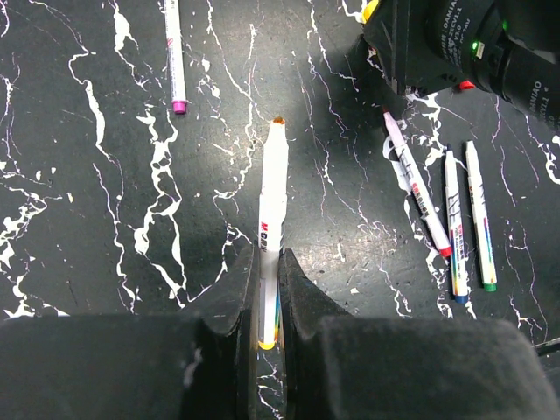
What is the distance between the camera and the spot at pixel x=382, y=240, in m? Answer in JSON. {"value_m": 0.286}
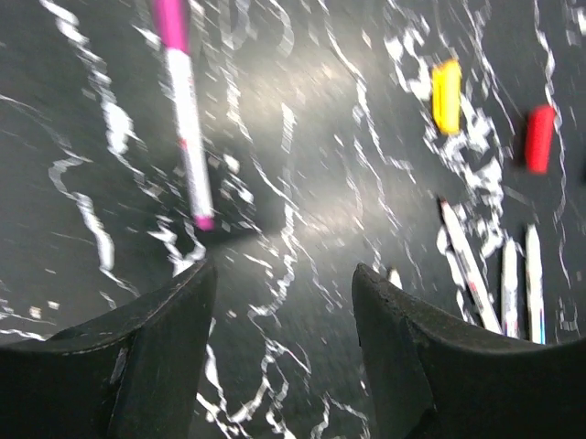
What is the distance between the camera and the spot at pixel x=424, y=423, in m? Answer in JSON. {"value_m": 0.072}
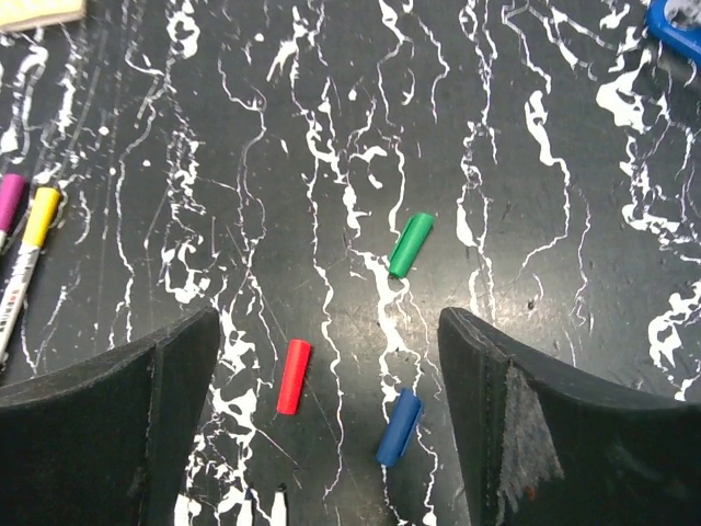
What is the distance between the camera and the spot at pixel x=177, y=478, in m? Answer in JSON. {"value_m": 0.079}
